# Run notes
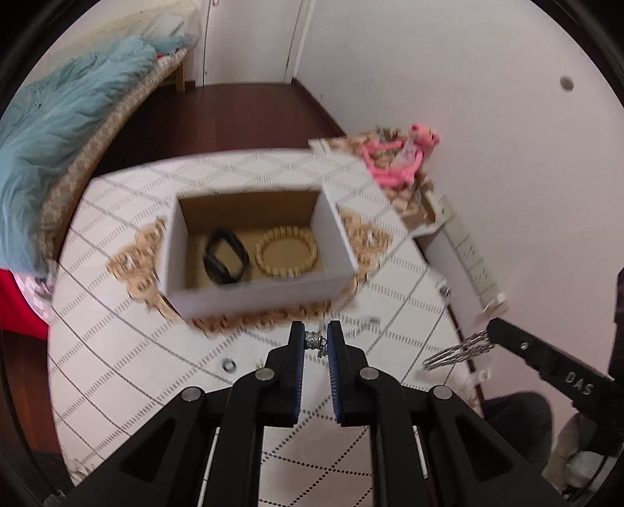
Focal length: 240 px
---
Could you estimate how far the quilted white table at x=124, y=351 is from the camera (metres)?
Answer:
0.190m.
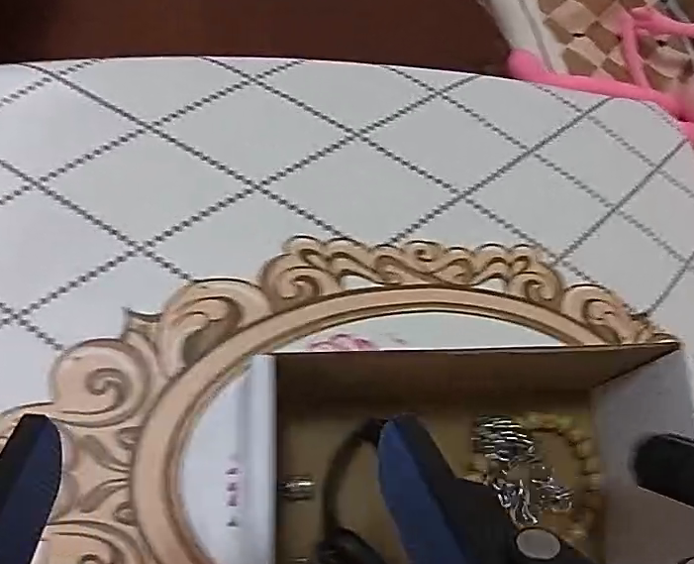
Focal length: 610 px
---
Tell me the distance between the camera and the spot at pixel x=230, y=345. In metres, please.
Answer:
0.254m.
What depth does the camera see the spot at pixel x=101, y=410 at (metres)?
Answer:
0.229m.
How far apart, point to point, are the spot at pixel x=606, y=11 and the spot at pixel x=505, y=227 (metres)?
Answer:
0.643m.
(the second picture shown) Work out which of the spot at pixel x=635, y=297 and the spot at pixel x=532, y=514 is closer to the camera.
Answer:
The spot at pixel x=532, y=514.
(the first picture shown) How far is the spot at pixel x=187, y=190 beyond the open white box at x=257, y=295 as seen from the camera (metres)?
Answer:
0.111m.
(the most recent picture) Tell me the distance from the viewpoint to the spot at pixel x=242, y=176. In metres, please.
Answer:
0.287m.
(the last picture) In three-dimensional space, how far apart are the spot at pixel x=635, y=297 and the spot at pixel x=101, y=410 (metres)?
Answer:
0.284m.
